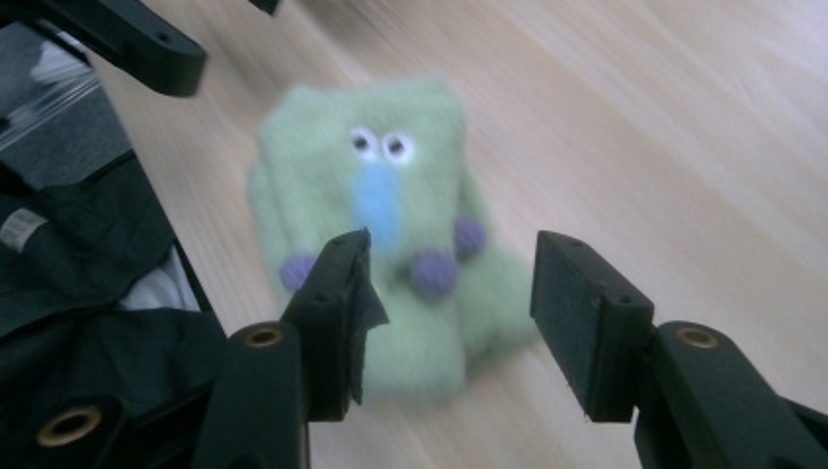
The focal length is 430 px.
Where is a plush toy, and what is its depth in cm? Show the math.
Location: (358, 169)
Opposite edges: (324, 91), (448, 396)
Size in the image = √((448 - 324)² + (396 - 91)²) = 329 px
True size ≈ 10.5 cm
Distance = focal length × true size / size in the image = 430 × 10.5 / 329 = 13.7 cm
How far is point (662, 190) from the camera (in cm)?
16.7
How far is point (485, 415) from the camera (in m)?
0.148
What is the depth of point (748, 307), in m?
0.147
